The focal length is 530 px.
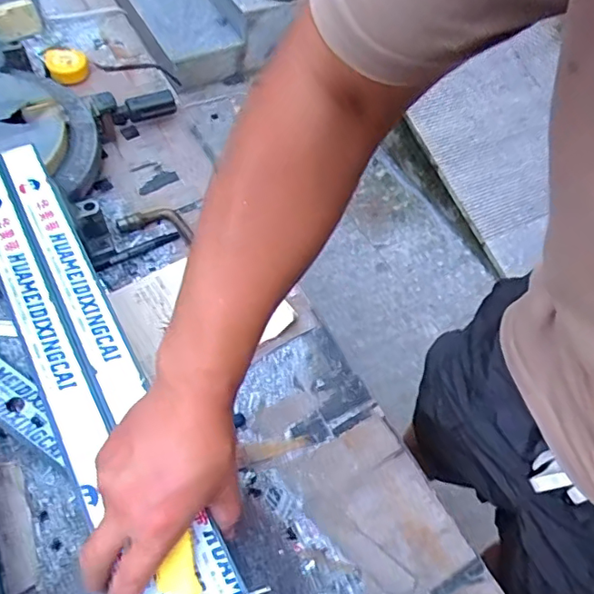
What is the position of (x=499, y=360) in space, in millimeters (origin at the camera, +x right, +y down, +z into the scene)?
(236, 73, 615)

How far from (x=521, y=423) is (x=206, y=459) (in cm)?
37.3

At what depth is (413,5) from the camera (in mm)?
264

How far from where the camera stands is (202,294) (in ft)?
1.222

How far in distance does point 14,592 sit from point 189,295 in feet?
1.292

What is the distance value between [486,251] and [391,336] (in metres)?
0.484

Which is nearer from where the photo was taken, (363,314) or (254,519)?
(254,519)

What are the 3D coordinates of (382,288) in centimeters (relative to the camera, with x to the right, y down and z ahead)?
(27.1, -2.7, 167.3)

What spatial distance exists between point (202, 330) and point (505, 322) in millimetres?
357

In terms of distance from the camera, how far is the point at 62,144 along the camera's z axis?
0.773 metres

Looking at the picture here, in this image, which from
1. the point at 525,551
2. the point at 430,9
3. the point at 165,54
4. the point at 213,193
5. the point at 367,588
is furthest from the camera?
the point at 165,54

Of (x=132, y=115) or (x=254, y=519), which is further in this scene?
(x=132, y=115)

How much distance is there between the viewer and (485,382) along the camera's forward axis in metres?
0.621

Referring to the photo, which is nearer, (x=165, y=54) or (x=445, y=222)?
(x=445, y=222)

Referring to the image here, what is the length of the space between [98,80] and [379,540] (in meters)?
0.888

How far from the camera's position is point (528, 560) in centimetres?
65.8

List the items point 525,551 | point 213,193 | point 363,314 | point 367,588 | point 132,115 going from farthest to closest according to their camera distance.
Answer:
point 363,314 > point 132,115 > point 525,551 > point 367,588 > point 213,193

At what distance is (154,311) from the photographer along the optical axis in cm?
70.1

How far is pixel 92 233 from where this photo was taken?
2.433 ft

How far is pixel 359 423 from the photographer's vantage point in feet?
2.085

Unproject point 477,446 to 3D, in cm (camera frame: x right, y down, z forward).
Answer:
(23.3, 19.3, 68.4)

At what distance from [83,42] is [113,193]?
0.454 meters

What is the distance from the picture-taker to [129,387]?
1.593 feet
